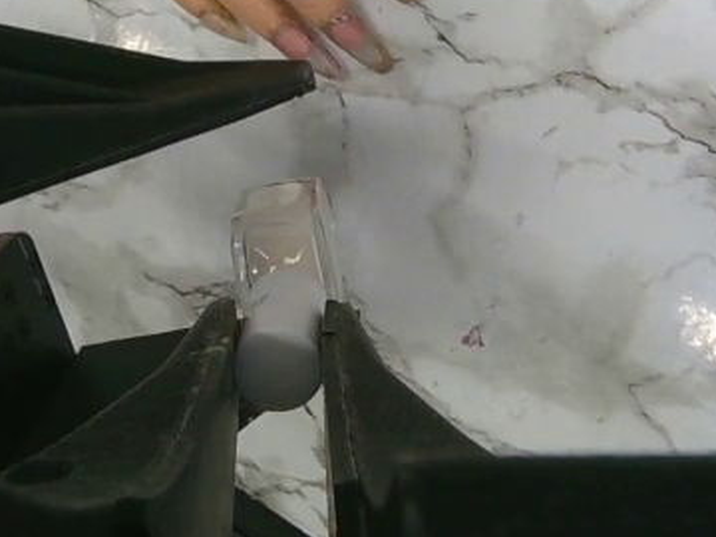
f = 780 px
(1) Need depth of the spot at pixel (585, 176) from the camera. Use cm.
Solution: The spot at pixel (585, 176) sits about 23.6cm away.
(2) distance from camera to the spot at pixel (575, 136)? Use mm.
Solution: 234mm or so.
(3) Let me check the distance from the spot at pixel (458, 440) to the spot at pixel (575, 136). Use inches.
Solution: Somewhere around 6.7in.
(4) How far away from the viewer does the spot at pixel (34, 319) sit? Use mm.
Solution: Estimated at 191mm.
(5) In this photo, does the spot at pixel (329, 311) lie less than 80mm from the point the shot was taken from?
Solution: no
